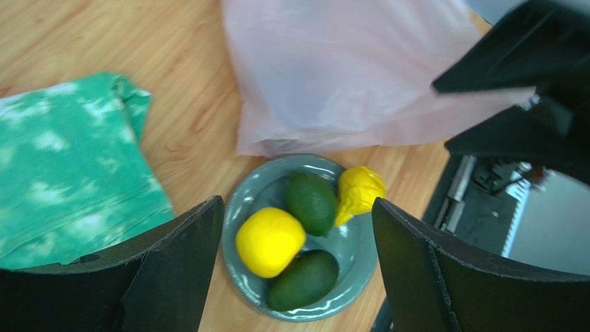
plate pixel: (238, 200)
